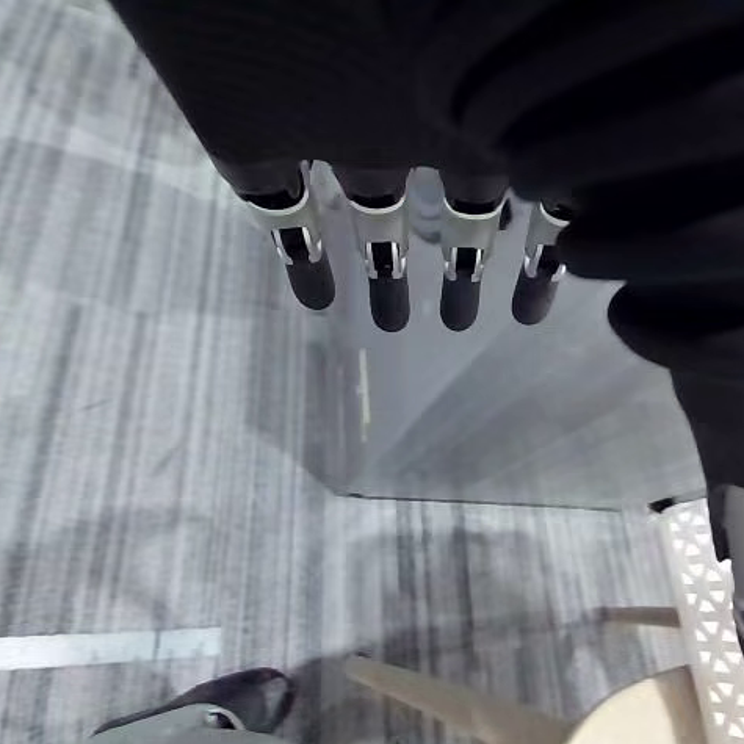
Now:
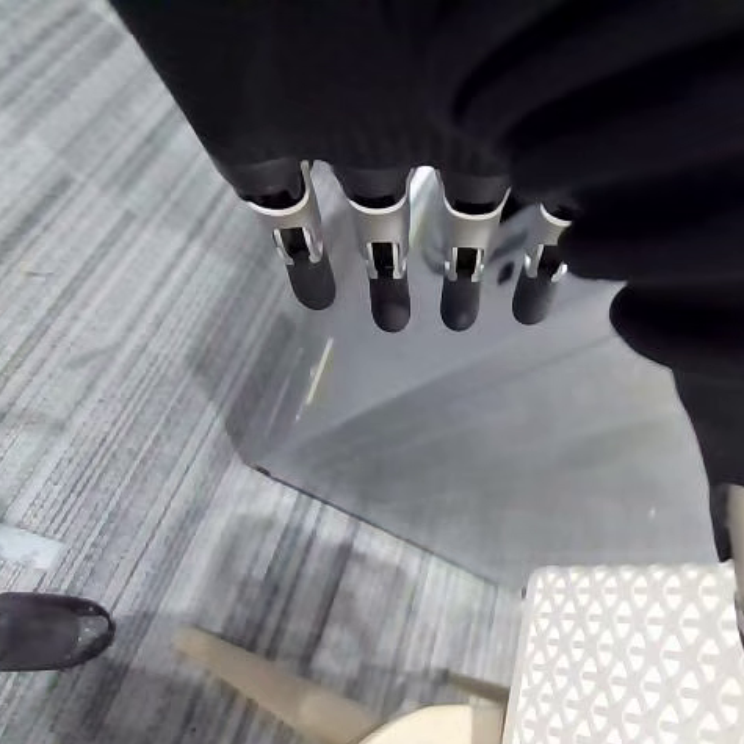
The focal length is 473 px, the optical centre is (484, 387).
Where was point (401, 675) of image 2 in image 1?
[562, 629]
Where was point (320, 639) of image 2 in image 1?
[472, 624]
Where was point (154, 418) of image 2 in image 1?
[245, 489]
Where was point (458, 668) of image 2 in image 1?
[613, 601]
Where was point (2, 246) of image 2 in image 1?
[49, 393]
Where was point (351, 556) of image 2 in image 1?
[468, 539]
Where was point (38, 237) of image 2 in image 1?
[77, 372]
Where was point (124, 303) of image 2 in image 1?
[174, 397]
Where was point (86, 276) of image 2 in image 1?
[132, 388]
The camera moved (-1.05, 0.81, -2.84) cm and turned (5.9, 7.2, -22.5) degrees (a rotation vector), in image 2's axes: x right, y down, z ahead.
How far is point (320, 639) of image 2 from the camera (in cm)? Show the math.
Same point in image 1: (472, 624)
Lens distortion: small
Corrected for the turn = (472, 624) rotated by (-5.9, -7.2, 22.5) degrees = (303, 657)
Shift in y = 657 - 639 = 18 px
Pixels from centre = 657 - 387 = 270 px
Depth = (focal length * move down - pixels from centre * move ahead) / shift = (473 * 0.81 - 270 * (-2.84)) / 18 = (383.13 - (-766.8)) / 18 = 1149.93 / 18 = 63.9 cm
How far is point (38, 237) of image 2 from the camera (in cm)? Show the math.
Same point in image 1: (77, 372)
Lens distortion: small
Corrected for the turn = (77, 372) rotated by (-5.9, -7.2, 22.5) degrees = (3, 237)
Shift in x = 3 - 38 = -35 px
Pixels from centre = 3 - 484 = -481 px
Depth = (focal length * move right - pixels from centre * move ahead) / shift = (473 * (-1.05) - (-481) * (-2.84)) / (-35) = (-496.65 - 1366.04) / (-35) = -1862.69 / (-35) = 53.2 cm
